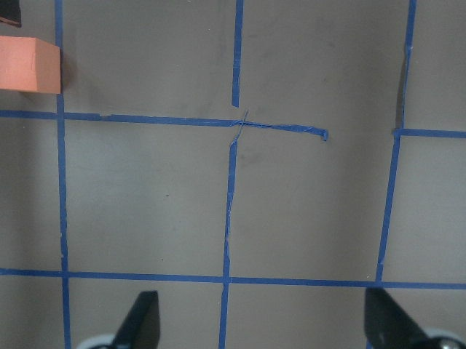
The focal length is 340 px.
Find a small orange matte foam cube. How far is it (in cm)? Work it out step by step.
Location: (30, 59)
Edges: (28, 91), (31, 38)
Size in pixels = √((31 - 28)² + (91 - 38)²) = 53 px
Real size ≈ 6.2 cm
Depth = focal length · real size / size in pixels = 340 · 6.2 / 53 = 39.8 cm
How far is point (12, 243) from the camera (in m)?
0.502
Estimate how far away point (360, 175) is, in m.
0.499
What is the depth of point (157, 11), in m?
0.453
